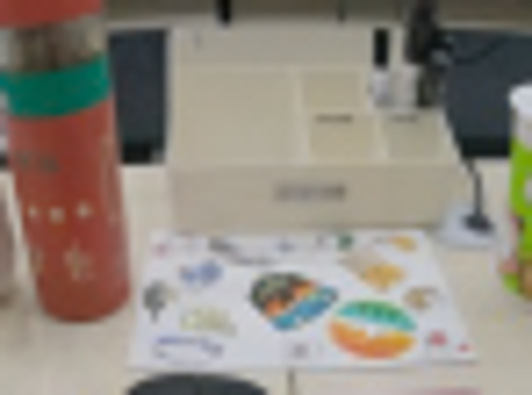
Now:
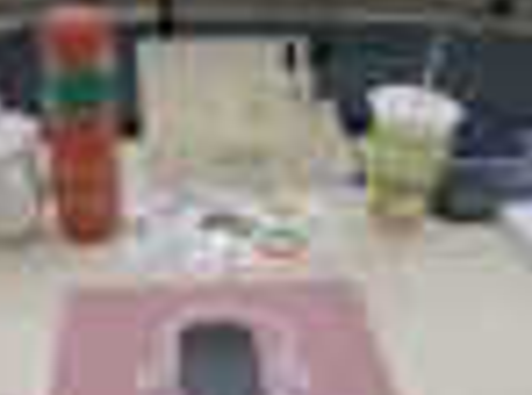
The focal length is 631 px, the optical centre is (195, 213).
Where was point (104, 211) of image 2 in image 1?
[98, 274]
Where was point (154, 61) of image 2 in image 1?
[194, 50]
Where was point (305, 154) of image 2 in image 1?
[404, 185]
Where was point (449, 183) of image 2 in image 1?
out of view
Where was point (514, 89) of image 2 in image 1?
out of view
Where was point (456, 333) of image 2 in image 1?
out of view
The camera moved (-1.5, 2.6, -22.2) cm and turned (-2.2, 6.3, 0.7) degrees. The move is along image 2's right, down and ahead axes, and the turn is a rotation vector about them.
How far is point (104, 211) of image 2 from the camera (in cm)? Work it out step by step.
Match in image 1: (98, 274)
Lens distortion: small
Corrected for the turn = (98, 274) rotated by (2.2, -6.3, -0.7) degrees = (26, 252)
Disparity in x = 26 - 104 = -78 px
Pixels from centre = 26 - 195 = -169 px
Depth = (focal length * move right - pixels from centre * move ahead) / disparity = (631 * (-1.5) - (-169) * (-22.2)) / (-78) = (-946.5 - 3751.8) / (-78) = -4698.3 / (-78) = 60.2 cm
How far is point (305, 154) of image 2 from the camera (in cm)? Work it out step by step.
Match in image 1: (404, 185)
Lens distortion: too large to triangulate
Depth by eye ~ 69.2 cm
